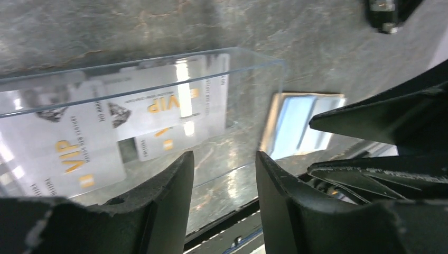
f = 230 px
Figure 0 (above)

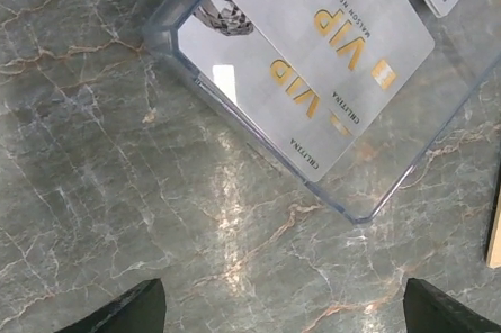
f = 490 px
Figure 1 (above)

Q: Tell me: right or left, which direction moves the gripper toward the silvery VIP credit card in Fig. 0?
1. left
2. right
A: 1
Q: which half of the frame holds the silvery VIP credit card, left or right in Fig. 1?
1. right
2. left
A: 1
